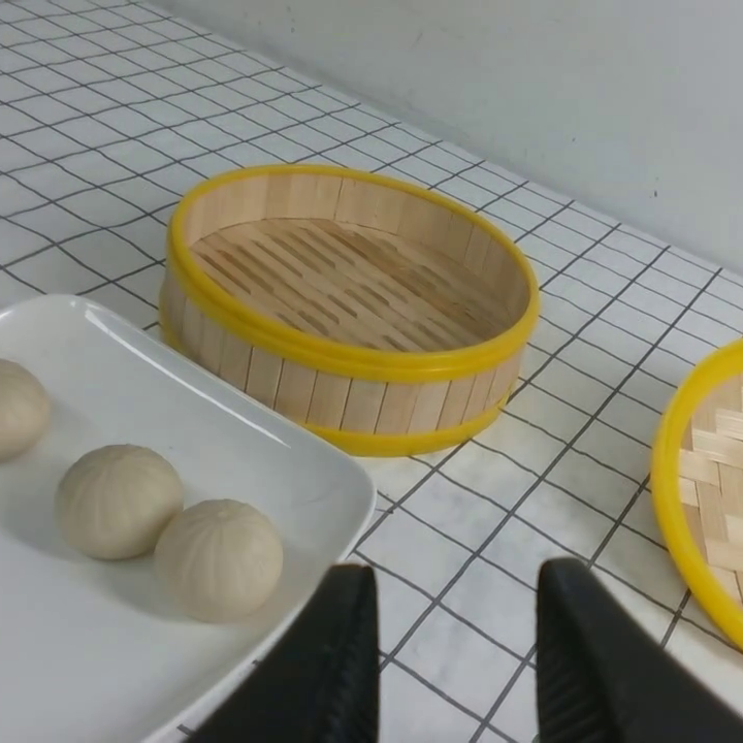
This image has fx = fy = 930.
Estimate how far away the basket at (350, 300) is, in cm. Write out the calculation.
Actual size ≈ 22.4 cm
Edges: (181, 201), (511, 390)
Size in pixels = √((511 − 181)² + (390 − 201)²) = 380 px
Depth = focal length × actual size ÷ size in pixels = 930 × 22.4 ÷ 380 = 54.8 cm
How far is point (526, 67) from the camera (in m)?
0.832
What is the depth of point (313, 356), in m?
0.468
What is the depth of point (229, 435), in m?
0.481
